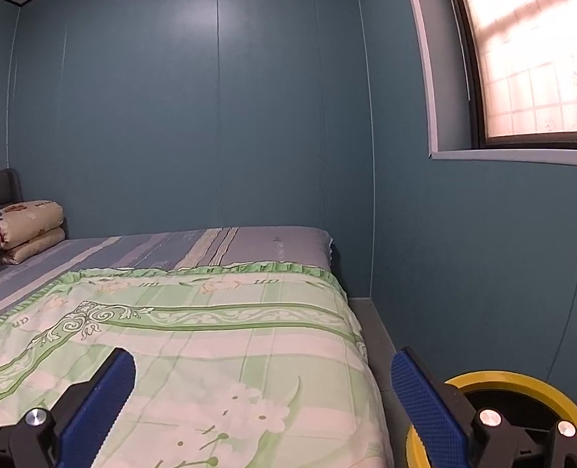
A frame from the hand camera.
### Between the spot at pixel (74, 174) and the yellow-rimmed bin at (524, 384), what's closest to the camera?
the yellow-rimmed bin at (524, 384)

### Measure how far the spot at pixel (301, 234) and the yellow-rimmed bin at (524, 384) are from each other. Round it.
133 cm

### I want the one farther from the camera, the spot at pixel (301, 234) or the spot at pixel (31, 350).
the spot at pixel (301, 234)

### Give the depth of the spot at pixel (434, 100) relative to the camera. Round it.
92 cm

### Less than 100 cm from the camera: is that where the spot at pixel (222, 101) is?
no

